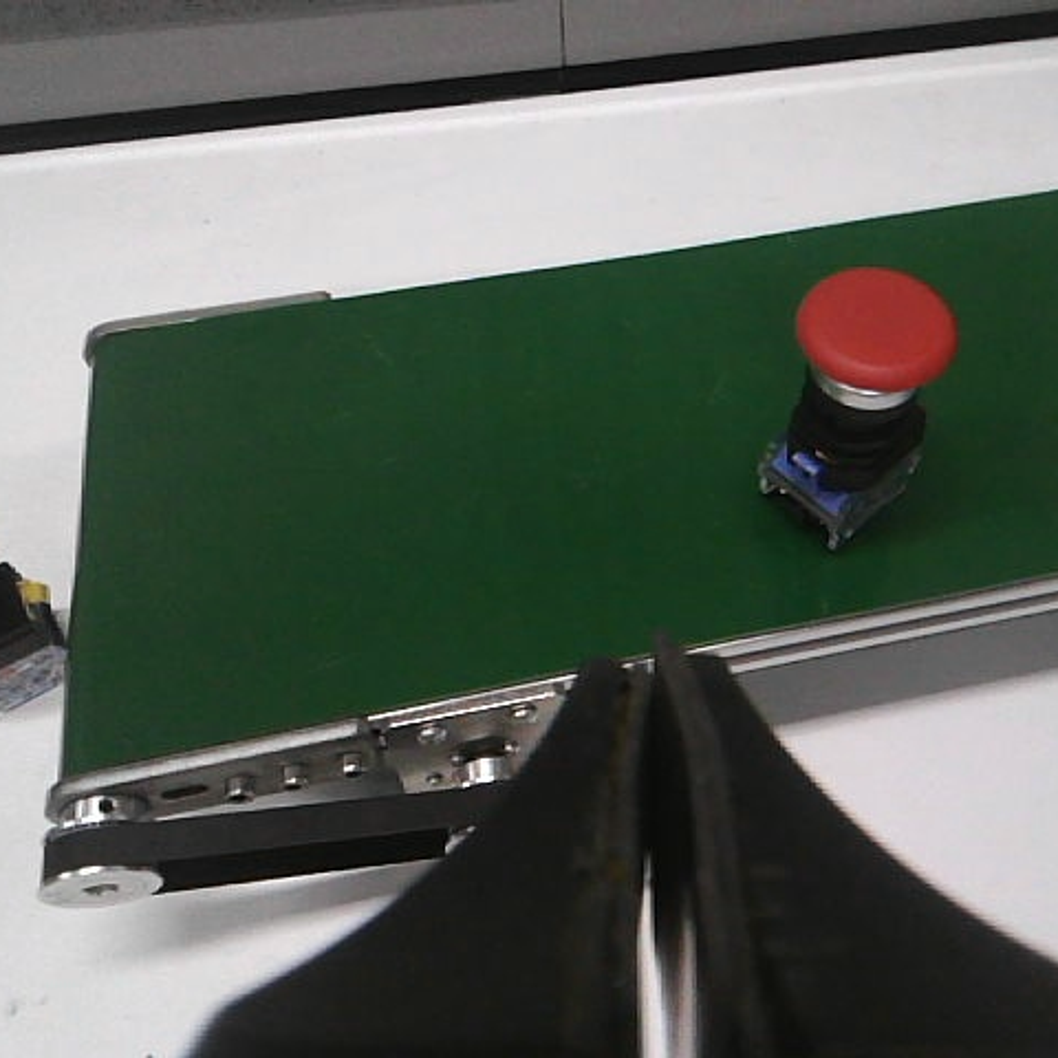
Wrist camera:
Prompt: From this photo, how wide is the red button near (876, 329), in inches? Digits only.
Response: 1.4

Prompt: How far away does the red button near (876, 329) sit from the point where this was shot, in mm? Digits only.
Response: 252

